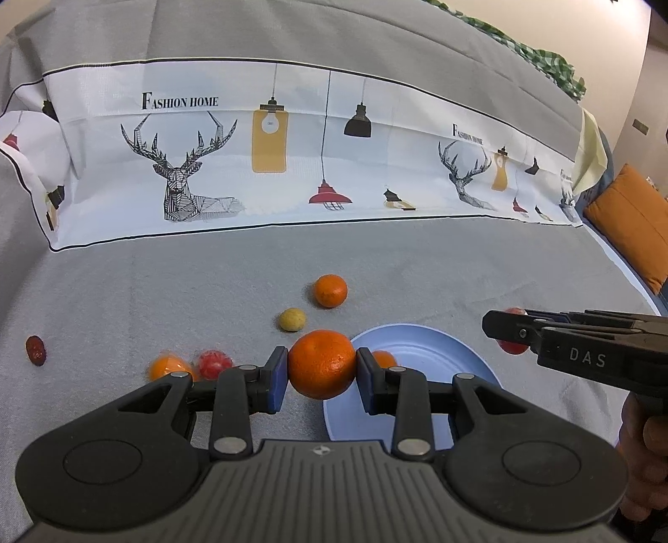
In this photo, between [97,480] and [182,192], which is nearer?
[97,480]

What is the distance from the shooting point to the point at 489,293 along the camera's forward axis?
45.4 centimetres

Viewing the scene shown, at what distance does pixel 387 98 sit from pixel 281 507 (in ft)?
2.087

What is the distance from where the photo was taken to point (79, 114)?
12.00 inches

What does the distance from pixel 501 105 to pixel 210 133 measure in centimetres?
70.0

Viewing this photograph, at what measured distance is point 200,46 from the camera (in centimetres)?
37.1

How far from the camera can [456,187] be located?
0.708 meters

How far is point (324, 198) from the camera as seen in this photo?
0.539 meters

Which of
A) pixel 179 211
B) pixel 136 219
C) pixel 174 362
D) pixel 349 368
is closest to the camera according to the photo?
pixel 349 368

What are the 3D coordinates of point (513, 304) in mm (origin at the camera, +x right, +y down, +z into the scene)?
(294, 52, 450)

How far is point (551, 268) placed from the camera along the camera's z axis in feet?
1.914

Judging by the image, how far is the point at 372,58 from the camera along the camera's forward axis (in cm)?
48.9

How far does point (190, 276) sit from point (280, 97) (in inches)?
13.31

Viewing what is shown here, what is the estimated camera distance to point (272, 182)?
51.1cm

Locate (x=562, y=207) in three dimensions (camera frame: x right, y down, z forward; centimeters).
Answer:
(87.2, -24.7, 93.9)

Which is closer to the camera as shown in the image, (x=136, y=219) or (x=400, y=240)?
(x=136, y=219)

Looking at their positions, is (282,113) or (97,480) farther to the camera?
(282,113)

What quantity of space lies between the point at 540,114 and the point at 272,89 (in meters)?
0.802

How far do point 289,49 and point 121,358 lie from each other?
0.514 meters

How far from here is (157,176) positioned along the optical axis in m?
0.427

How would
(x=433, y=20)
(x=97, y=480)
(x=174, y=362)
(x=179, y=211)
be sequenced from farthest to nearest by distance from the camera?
(x=433, y=20), (x=179, y=211), (x=174, y=362), (x=97, y=480)

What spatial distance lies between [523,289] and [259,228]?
0.459m

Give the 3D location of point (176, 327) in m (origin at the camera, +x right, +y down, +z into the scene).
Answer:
(-0.161, 0.057, 0.287)
